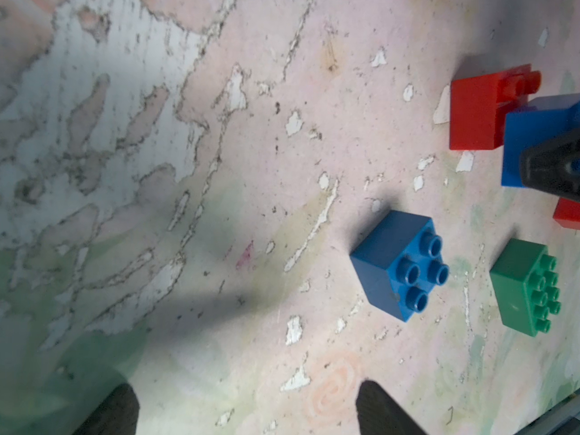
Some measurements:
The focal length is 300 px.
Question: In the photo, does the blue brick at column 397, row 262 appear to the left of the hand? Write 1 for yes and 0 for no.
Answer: 0

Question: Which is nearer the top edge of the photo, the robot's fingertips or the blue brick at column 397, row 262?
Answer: the blue brick at column 397, row 262

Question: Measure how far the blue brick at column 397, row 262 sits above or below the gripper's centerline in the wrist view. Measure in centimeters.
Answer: up: 1.8

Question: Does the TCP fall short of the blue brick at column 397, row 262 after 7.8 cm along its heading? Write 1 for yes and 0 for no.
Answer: 0

